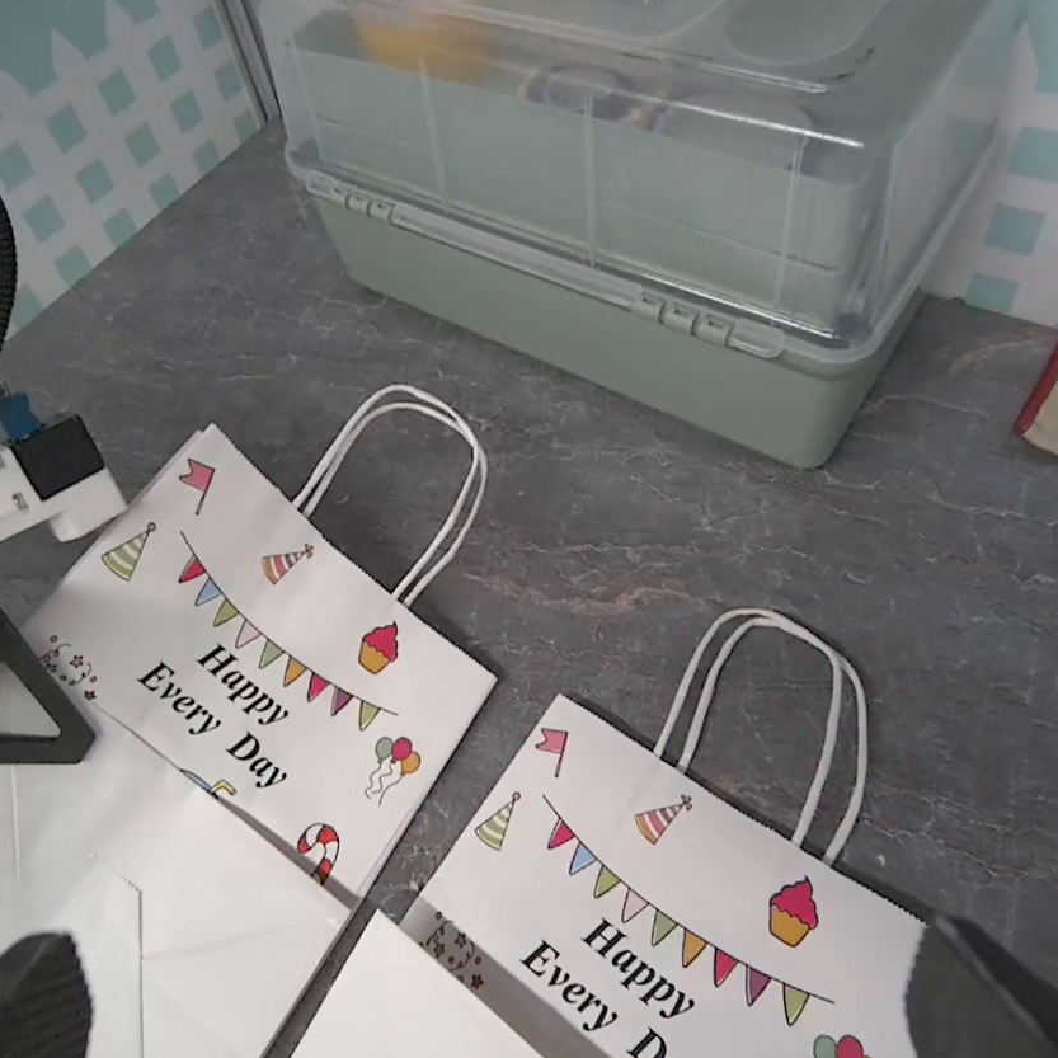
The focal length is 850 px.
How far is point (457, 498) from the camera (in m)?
0.558
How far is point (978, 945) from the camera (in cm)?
8.6
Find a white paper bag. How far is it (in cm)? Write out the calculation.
Position in the image: (217, 625)
Endpoints: (160, 473), (475, 713)
Apparent size = √((475 - 160)² + (713 - 473)²) = 396 px
Real size ≈ 20.2 cm
Depth = focal length × real size / apparent size = 850 × 20.2 / 396 = 43.4 cm
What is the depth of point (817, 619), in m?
0.472
